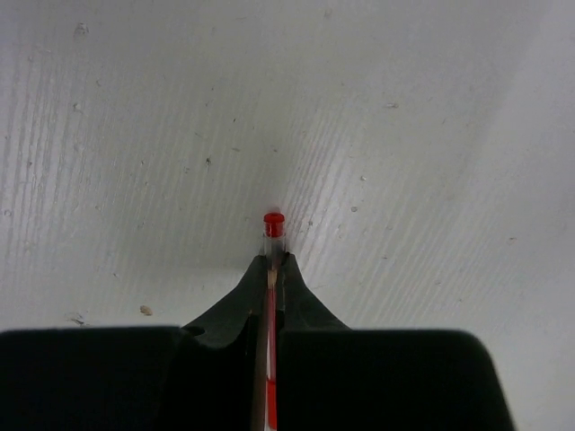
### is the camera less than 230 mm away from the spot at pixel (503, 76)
yes

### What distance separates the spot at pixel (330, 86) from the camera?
129 mm

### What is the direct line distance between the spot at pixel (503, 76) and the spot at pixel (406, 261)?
86 mm

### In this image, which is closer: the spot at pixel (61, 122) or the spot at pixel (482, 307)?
the spot at pixel (61, 122)

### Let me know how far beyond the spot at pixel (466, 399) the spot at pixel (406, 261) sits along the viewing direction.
134 mm

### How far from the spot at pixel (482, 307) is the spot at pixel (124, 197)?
178 mm

